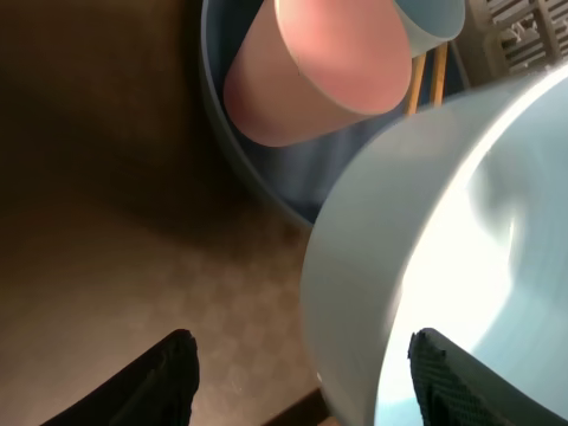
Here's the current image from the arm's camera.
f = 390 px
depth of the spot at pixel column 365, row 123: 280 mm
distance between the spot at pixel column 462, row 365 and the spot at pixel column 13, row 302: 173 mm
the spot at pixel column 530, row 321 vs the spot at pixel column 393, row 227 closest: the spot at pixel column 393, row 227
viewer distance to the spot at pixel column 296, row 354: 224 mm
